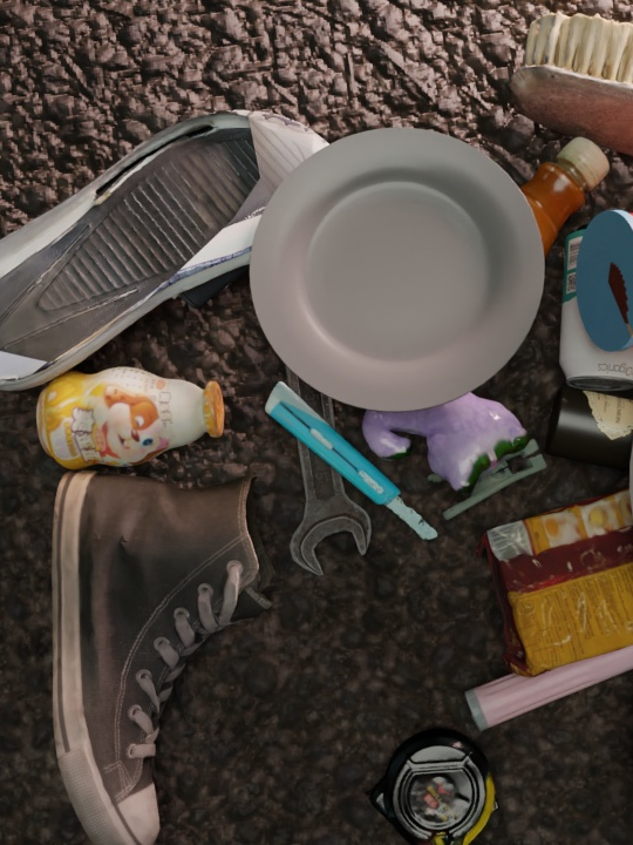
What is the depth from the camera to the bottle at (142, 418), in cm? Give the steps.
Edge pixels: (36, 422), (224, 409)
Real span parallel to the image plane ~ 11.9 cm
Span in pixels = sqrt((224 - 36)**2 + (422 - 409)**2) = 188 px
Focal length ~ 1080 px
Distance = focal length * real span / span in pixels = 1080 * 11.9 / 188 = 68.4 cm
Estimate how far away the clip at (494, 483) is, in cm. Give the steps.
Edge pixels: (442, 514), (545, 459)
Real span parallel to the image plane ~ 7.5 cm
Span in pixels = sqrt((545 - 442)**2 + (514 - 459)**2) = 117 px
Distance = focal length * real span / span in pixels = 1080 * 7.5 / 117 = 69.2 cm
